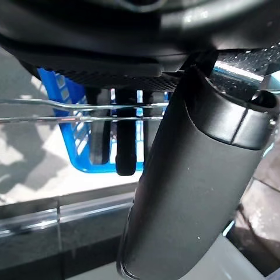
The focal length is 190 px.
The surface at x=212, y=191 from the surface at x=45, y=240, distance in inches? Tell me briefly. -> The 3D distance between the surface at x=212, y=191 and the surface at x=45, y=240 comes to 31 inches.
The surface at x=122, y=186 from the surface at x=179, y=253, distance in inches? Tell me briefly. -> The 3D distance between the surface at x=122, y=186 and the surface at x=179, y=253 comes to 33 inches.
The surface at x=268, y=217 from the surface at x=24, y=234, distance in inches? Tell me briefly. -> The 3D distance between the surface at x=268, y=217 and the surface at x=24, y=234 comes to 47 inches.
